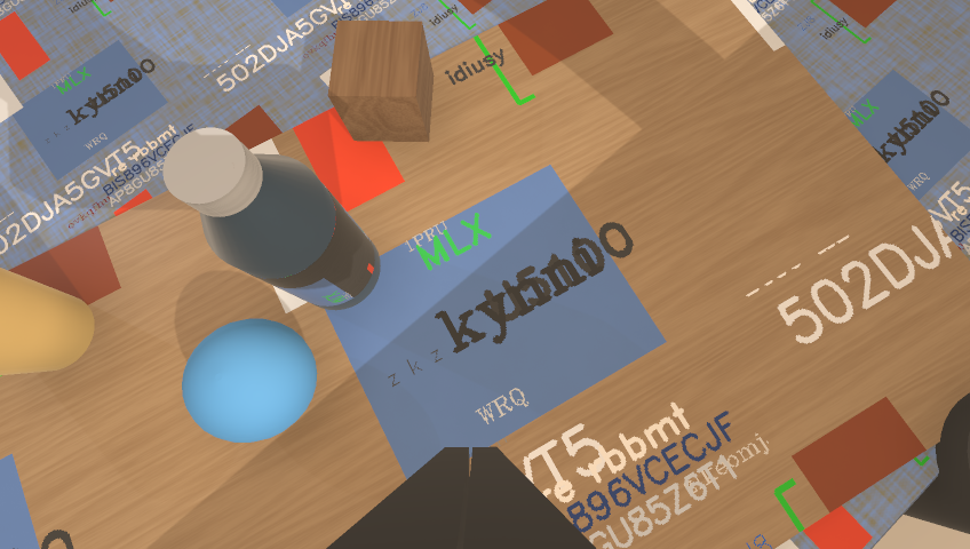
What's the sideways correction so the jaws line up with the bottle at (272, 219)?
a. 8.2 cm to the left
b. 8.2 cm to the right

a

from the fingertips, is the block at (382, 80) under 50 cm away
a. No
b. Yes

b

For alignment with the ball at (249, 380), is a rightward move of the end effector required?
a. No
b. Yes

a

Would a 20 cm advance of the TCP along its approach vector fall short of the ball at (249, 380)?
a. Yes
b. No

b

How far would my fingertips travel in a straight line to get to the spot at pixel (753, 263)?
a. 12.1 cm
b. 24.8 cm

b

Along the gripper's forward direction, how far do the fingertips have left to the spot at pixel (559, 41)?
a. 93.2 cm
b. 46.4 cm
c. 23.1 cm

c

